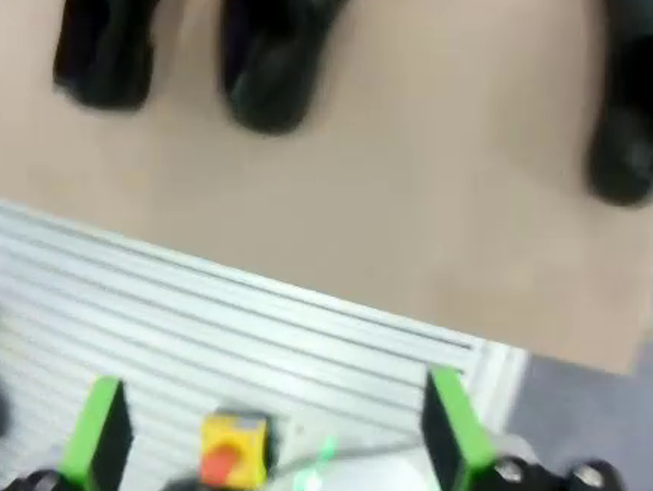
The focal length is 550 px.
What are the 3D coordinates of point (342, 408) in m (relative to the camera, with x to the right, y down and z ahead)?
(0.021, 0.195, 0.637)

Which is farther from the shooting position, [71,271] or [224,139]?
[71,271]

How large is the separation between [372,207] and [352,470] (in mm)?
317

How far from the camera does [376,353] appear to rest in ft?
2.04

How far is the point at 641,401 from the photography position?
1273mm

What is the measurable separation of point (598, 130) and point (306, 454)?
0.49 m

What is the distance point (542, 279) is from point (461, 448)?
0.38 metres

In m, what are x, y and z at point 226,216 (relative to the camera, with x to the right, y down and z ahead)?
(-0.092, -0.027, 0.498)

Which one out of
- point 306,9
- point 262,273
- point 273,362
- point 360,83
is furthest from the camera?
point 273,362

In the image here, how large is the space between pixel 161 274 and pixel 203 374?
0.14m

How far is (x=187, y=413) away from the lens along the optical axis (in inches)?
26.84

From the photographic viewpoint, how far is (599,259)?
0.44 m

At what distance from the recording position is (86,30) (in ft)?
1.41

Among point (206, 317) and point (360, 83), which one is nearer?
point (360, 83)

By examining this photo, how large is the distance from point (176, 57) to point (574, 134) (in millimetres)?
371

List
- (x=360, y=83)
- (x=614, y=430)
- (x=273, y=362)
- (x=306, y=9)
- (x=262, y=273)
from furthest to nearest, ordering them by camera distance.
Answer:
(x=614, y=430), (x=273, y=362), (x=262, y=273), (x=360, y=83), (x=306, y=9)

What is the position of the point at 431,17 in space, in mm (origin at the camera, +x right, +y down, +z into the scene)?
(94, -196, 441)

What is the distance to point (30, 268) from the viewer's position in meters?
0.71

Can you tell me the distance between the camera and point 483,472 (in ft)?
0.33

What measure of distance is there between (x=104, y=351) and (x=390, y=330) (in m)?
0.39

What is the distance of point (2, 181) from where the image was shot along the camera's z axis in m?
0.55

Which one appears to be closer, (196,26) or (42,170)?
(196,26)

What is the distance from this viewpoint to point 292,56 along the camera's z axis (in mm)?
386
